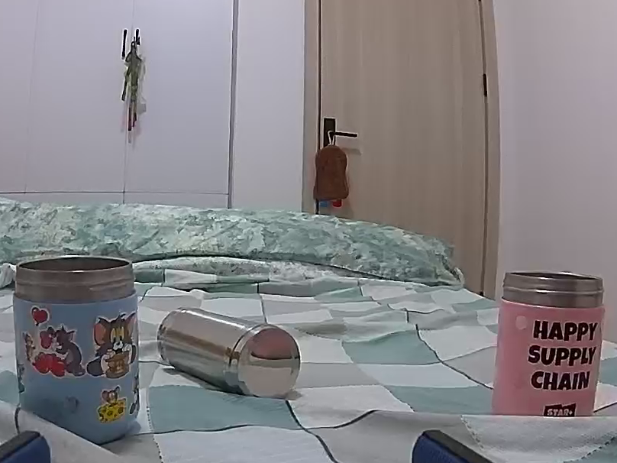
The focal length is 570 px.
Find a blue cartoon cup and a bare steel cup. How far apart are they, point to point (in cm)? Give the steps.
Blue cartoon cup: pixel (75, 349), depth ~ 33.3 cm
Bare steel cup: pixel (228, 351), depth ~ 46.5 cm
Difference in the image plane ~ 9.1 cm
Depth difference = 46.5 - 33.3 = 13.2 cm
Distance = sqrt(difference in the image plane**2 + depth difference**2) = sqrt(9.1**2 + 13.2**2) = 16.0 cm
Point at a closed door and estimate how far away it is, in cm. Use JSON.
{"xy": [402, 90], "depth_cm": 237.5}
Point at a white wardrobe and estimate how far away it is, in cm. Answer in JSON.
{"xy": [59, 38], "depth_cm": 223.9}
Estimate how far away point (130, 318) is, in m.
0.357
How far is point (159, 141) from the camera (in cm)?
232.8
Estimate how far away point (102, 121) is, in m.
2.299
